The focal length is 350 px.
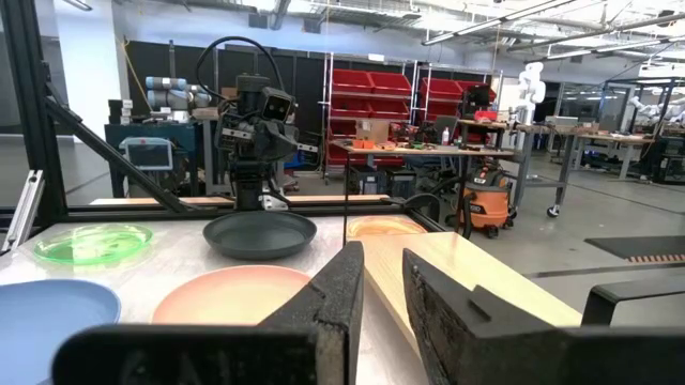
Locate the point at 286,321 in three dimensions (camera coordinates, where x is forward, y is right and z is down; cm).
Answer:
(6.1, -1.0, 2.2)

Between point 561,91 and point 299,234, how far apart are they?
554.1 centimetres

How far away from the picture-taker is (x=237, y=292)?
0.438m

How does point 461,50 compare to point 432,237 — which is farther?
point 461,50

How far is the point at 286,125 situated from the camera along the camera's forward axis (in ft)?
1.880

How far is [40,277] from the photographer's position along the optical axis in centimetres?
45.1

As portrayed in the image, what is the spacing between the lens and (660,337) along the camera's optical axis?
3.5cm

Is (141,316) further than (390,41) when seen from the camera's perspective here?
No

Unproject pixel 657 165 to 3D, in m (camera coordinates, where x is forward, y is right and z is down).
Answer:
(4.832, 4.405, -0.411)

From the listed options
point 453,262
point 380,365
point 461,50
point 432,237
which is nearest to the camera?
point 380,365

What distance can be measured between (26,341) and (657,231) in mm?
4232

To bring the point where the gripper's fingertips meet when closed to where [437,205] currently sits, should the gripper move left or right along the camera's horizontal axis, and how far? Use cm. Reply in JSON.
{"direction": "right", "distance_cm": 21.2}

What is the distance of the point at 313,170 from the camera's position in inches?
166.13

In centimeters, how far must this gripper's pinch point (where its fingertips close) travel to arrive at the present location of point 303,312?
4.9

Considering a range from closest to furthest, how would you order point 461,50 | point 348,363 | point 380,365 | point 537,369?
1. point 537,369
2. point 348,363
3. point 380,365
4. point 461,50

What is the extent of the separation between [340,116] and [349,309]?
157.56 inches

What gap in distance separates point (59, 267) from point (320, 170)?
373.3 centimetres

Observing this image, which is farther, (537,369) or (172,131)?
(172,131)

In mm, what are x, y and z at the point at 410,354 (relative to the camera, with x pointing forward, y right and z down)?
(355, 68, 164)

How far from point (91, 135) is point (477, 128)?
380.7 centimetres

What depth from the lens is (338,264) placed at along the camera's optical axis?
3.46 inches

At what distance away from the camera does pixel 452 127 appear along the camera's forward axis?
3633 millimetres

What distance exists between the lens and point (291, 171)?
4112 mm

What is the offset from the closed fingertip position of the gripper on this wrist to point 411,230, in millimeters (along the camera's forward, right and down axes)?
(579, 124, 53)

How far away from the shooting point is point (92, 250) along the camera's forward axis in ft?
1.708

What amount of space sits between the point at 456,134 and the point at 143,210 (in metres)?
3.617

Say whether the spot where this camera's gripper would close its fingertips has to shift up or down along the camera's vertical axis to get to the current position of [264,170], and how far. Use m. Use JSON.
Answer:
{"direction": "up", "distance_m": 0.068}
